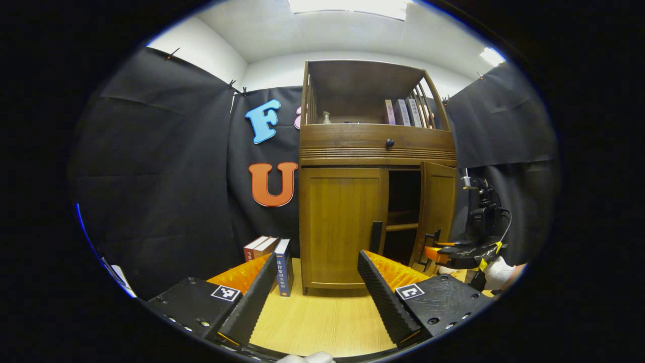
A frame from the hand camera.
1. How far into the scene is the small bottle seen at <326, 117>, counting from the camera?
Looks like 76.1 centimeters.
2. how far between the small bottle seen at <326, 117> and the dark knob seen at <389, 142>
44.5 centimeters or so.
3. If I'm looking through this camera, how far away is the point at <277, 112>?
About 93.7 centimeters.
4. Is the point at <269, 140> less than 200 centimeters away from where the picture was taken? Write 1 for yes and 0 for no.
1
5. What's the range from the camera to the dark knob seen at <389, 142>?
Somewhere near 43.5 centimeters.
